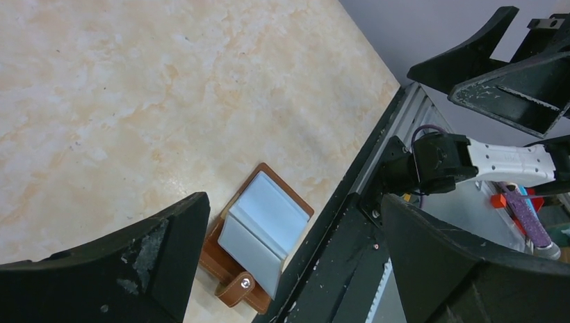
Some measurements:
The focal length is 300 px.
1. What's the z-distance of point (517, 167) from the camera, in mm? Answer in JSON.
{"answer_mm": 458}
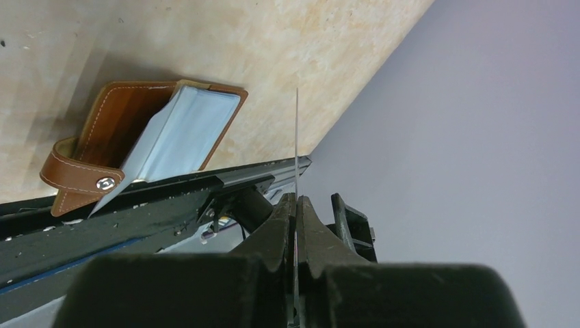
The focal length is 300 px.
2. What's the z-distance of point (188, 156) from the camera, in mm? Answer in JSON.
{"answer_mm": 283}
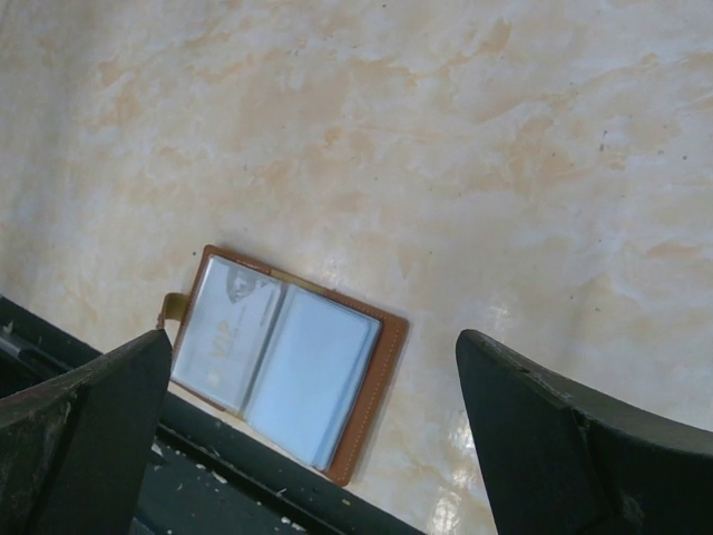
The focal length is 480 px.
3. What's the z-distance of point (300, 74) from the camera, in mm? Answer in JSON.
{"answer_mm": 336}
